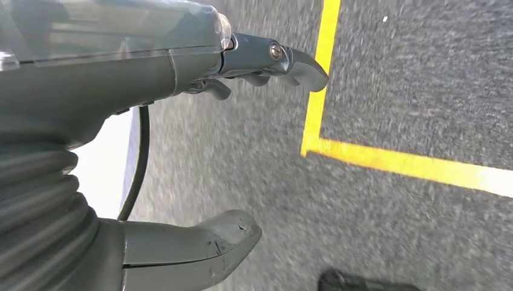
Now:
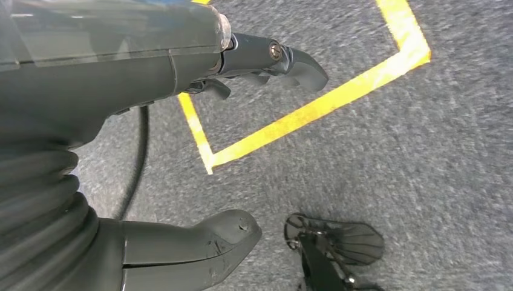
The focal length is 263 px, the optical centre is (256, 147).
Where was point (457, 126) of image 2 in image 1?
out of view
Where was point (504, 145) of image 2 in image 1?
out of view
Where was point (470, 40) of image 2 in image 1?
out of view
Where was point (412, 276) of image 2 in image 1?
out of view
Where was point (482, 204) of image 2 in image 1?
out of view
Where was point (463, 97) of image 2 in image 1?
out of view
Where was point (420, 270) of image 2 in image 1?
out of view
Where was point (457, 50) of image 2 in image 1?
out of view
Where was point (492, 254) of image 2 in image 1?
out of view
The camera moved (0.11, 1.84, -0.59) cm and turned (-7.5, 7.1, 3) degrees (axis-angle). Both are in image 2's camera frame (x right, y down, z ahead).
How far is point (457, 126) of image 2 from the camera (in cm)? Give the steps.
Match in image 1: out of view, so can't triangulate
Depth ~ 20.0 cm
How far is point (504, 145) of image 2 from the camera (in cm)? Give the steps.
Match in image 1: out of view, so can't triangulate
Depth ~ 18.9 cm
